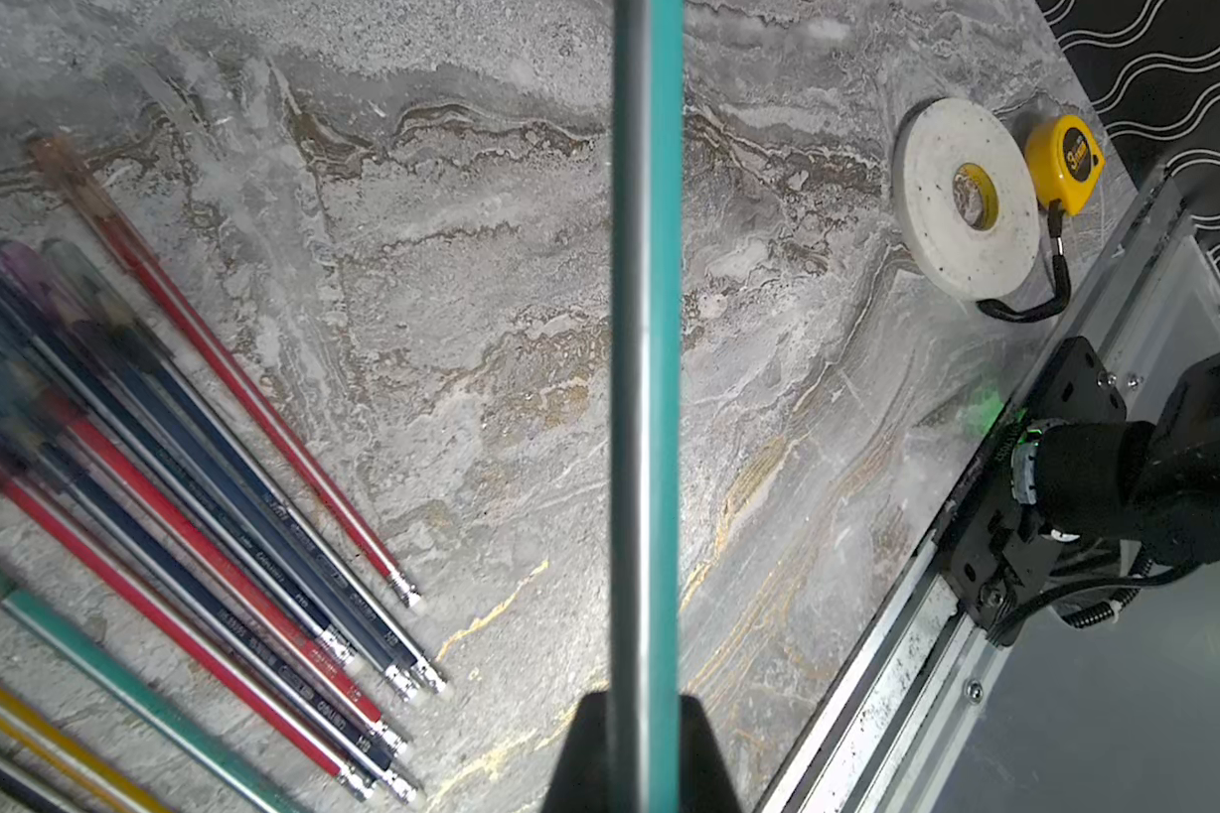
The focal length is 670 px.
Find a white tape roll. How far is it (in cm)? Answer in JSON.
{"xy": [973, 250], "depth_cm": 41.1}
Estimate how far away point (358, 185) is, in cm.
26.6
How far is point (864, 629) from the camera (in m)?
0.353
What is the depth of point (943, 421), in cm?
39.7
